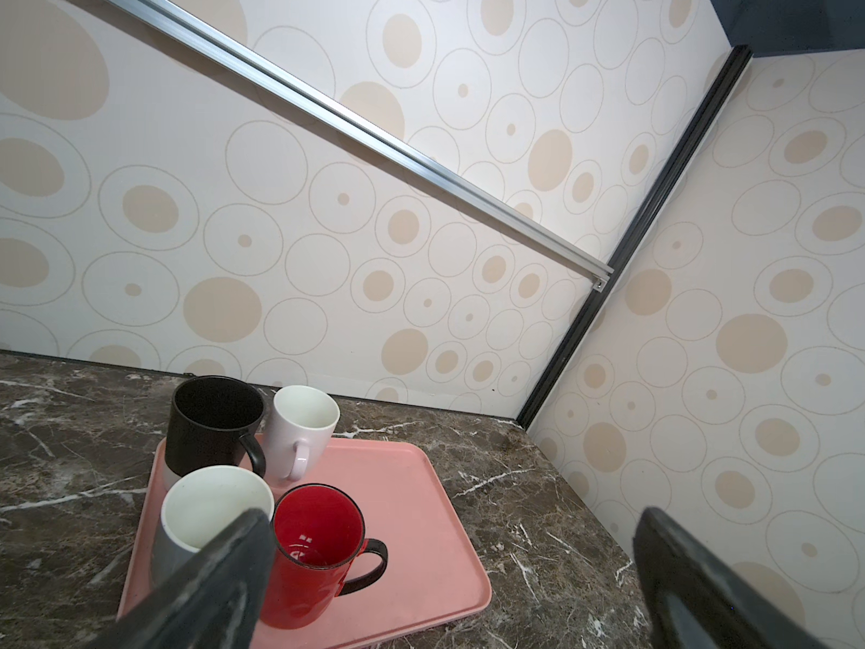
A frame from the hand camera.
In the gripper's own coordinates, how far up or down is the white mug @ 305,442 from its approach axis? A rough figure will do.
down by 22 centimeters
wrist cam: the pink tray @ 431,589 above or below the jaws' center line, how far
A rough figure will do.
down by 38 centimeters
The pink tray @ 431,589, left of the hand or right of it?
left
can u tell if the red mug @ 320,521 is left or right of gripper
left
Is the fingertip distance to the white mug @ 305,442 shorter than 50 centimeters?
yes
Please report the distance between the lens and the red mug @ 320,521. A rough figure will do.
39 centimeters
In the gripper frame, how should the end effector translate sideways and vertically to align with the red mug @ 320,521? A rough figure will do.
left by 14 centimeters; down by 26 centimeters
